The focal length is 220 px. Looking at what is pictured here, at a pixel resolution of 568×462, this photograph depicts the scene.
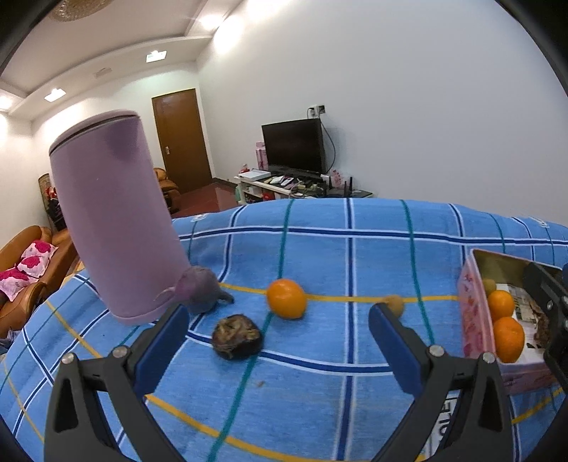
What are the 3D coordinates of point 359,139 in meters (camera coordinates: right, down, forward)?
(0.579, -0.734, 1.342)

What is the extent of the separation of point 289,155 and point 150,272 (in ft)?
5.986

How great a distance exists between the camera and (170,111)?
10.641ft

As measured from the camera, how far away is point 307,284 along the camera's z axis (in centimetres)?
23.2

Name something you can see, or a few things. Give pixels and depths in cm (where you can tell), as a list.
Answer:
- small brown kiwi [395, 304]: 17.1 cm
- tall purple tumbler [114, 220]: 16.6 cm
- dark wrinkled fruit [237, 336]: 16.2 cm
- tin [474, 322]

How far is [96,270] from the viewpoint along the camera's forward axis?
0.176m

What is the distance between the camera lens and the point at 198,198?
11.608 feet

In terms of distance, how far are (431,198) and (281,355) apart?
4.445 ft

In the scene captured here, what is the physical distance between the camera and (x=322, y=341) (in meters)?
0.173

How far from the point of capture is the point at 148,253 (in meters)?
0.200

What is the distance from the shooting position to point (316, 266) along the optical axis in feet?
0.788

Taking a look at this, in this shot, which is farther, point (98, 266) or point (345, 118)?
point (345, 118)

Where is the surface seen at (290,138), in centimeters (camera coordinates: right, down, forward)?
(10.5, -90.4, 171.5)

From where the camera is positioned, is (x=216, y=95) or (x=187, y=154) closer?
(x=216, y=95)

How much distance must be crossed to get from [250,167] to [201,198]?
3.823 ft

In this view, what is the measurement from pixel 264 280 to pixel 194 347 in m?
0.110

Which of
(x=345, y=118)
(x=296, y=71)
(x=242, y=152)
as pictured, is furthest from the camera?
(x=242, y=152)

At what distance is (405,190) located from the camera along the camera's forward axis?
1.209m
